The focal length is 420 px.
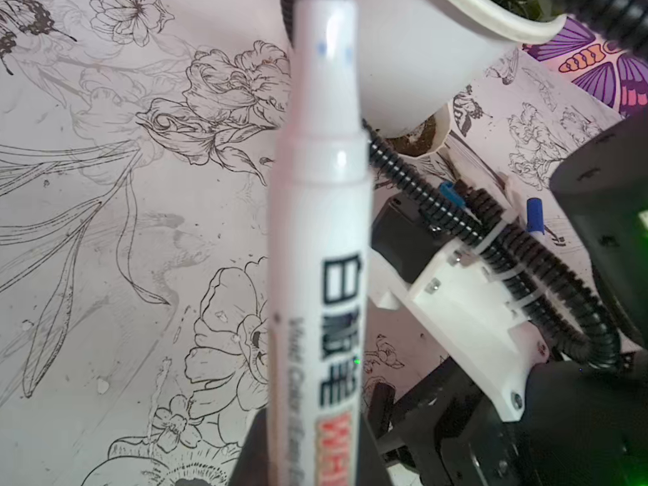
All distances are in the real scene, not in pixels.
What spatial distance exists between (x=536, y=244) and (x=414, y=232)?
0.05 meters

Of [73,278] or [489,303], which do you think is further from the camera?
[73,278]

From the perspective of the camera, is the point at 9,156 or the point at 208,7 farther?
the point at 208,7

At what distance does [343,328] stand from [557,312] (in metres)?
0.14

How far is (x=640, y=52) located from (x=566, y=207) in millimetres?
44

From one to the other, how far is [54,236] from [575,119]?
0.61 metres

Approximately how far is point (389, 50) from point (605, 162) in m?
0.19

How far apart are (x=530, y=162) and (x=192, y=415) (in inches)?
16.39

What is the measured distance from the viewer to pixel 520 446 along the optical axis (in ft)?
0.56

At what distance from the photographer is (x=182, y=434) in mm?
218

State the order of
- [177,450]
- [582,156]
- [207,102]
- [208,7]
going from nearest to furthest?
[582,156]
[177,450]
[207,102]
[208,7]

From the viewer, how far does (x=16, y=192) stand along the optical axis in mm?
215

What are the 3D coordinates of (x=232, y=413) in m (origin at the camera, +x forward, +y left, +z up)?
(0.232, 0.049, -0.083)

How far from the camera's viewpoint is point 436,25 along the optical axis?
9.70 inches

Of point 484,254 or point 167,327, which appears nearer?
point 484,254

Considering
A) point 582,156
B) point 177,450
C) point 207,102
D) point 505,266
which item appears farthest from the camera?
point 207,102

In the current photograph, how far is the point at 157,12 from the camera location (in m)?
0.30

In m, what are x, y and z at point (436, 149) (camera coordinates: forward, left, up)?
(0.364, -0.097, 0.078)

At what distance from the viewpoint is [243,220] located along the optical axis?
273mm

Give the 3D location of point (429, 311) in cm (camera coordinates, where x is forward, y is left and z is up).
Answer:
(18.3, -4.4, -2.6)

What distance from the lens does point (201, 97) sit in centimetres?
28.9

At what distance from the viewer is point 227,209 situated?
269mm

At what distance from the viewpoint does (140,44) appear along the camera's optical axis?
0.28 metres
